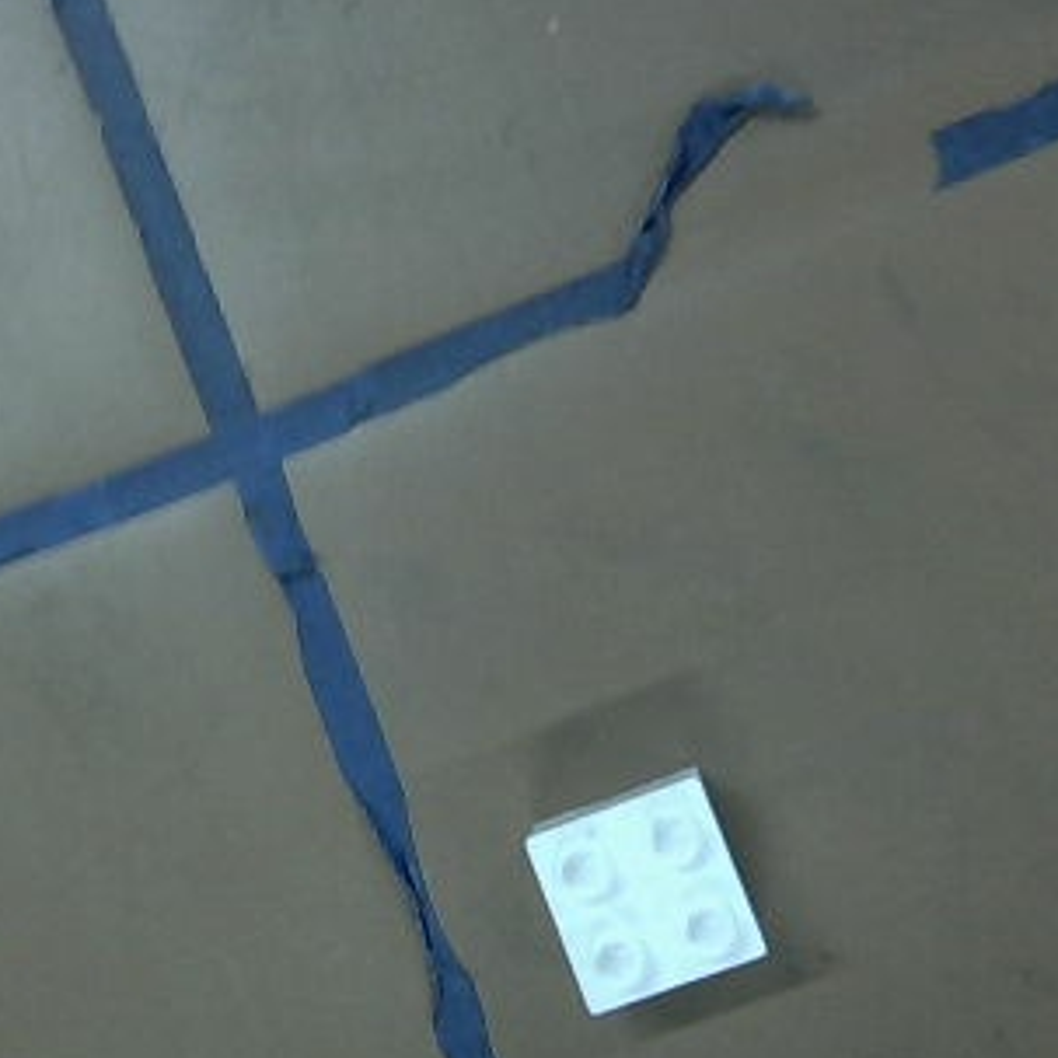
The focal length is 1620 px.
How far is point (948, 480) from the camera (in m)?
0.284
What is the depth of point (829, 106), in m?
0.288
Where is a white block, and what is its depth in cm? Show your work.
Pixel: (637, 871)
Opposite edges: (611, 802), (677, 982)
Size in pixels = sqrt((677 - 611)^2 + (982 - 802)^2) = 192 px
Physical size: about 3.2 cm
Depth = focal length * physical size / size in pixels = 1620 * 3.2 / 192 = 27.0 cm
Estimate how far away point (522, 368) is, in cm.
29.7
